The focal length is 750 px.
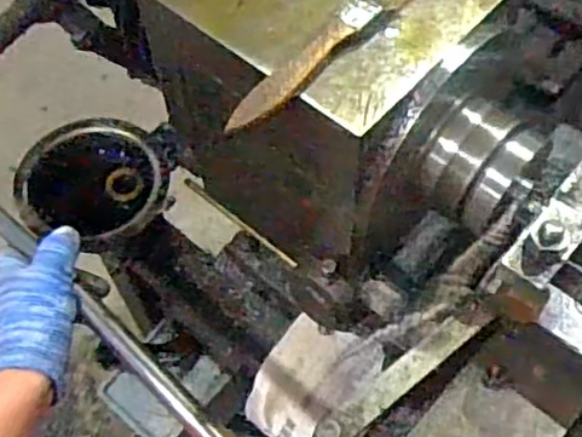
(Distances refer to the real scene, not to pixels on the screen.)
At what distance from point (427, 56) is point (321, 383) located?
0.303 m

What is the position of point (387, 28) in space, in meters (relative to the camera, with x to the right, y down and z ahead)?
(0.053, -0.103, 0.417)

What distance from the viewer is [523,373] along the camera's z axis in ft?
1.499

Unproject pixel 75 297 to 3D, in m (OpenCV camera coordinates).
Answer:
(-0.146, 0.054, 0.508)

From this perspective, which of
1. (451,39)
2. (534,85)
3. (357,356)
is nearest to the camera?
(451,39)

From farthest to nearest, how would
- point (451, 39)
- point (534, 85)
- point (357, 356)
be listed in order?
1. point (534, 85)
2. point (357, 356)
3. point (451, 39)

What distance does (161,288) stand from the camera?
2.282 feet

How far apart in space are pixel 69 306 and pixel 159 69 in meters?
0.172

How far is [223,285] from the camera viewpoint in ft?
2.269

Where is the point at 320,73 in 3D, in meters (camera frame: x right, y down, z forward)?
(0.015, -0.077, 0.406)

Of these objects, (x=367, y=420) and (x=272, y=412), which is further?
(x=272, y=412)

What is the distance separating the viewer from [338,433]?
0.424m

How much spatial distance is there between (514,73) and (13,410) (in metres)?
0.487

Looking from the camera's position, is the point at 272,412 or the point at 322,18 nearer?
the point at 322,18

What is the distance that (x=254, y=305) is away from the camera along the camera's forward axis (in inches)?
26.67

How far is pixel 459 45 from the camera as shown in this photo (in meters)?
0.418

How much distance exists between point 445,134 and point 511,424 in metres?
0.175

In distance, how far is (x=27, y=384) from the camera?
46.4cm

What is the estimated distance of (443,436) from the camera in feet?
1.455

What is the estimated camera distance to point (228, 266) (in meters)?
0.689

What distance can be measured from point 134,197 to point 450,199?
1.118 feet

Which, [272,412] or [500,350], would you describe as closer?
[500,350]

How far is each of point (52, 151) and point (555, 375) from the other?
46.8 cm
